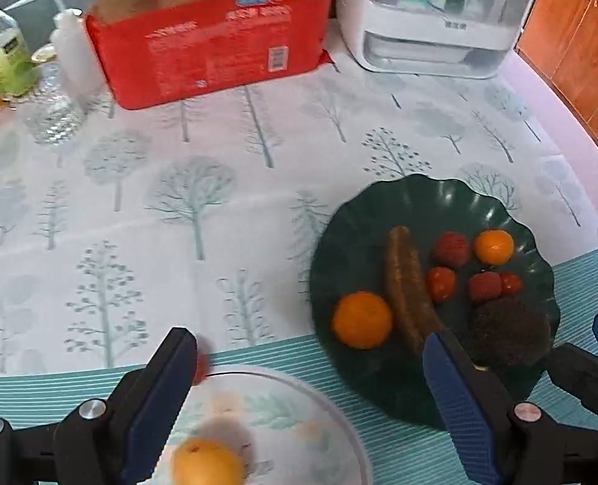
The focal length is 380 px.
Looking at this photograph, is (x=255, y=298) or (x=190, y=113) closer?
(x=255, y=298)

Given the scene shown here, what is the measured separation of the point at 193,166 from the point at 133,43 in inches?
6.09

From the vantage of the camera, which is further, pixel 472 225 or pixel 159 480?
pixel 472 225

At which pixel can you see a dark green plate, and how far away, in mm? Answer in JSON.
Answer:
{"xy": [401, 202], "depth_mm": 355}

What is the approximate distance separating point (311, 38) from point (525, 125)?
1.071 ft

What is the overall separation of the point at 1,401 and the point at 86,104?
394mm

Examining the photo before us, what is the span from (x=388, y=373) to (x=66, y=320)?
0.950ft

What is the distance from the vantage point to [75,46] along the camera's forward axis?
0.387m

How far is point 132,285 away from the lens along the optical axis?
12.67 inches

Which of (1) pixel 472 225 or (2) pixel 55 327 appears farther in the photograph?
(1) pixel 472 225

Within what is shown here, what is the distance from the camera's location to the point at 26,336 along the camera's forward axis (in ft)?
0.943

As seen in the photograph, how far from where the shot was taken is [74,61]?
1.303ft

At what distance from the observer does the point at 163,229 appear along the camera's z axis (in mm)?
352

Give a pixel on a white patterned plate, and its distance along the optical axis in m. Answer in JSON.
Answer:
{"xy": [321, 435], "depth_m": 0.268}

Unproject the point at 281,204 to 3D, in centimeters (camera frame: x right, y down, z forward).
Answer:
(-1.7, -3.8, 37.1)

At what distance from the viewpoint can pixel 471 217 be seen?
0.355 meters

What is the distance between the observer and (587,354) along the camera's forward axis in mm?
106

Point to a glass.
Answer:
[53,109]

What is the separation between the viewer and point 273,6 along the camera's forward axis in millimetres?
357

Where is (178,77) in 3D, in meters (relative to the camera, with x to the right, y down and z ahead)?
(-0.145, -0.197, 0.406)
